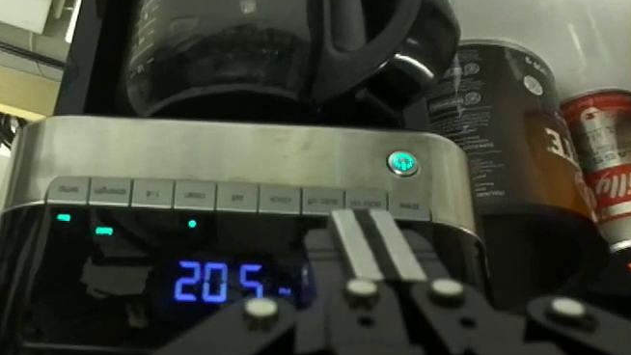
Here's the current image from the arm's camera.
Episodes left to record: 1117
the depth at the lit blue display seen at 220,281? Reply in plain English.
The depth is 0.250 m.
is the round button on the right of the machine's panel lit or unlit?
lit
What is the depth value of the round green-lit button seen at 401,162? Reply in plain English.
Its depth is about 0.278 m.
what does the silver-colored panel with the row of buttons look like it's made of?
brushed metal
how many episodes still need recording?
There are 1117 episodes left to record.
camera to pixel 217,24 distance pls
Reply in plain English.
The depth is 0.343 m.
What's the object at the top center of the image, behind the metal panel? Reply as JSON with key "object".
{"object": "coffee pot"}
